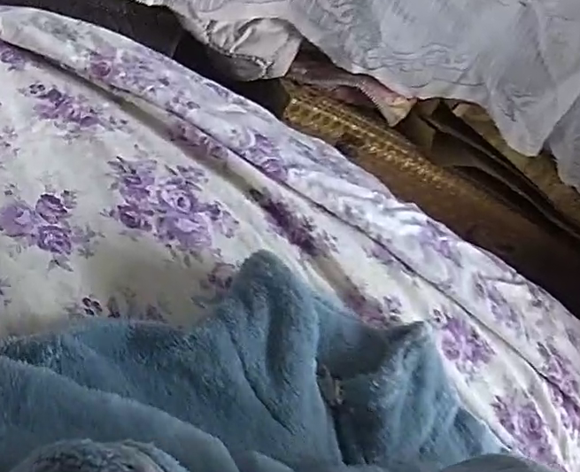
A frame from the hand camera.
The depth of the small blue fleece garment at [208, 387] is 0.21m.
In this image, the depth of pixel [450, 448] is roughly 0.29m.
The depth of pixel [274, 55] exceeds that of pixel [224, 443] by 0.33m.
Pixel [100, 52] and the small blue fleece garment at [208, 387] are 0.28m apart.
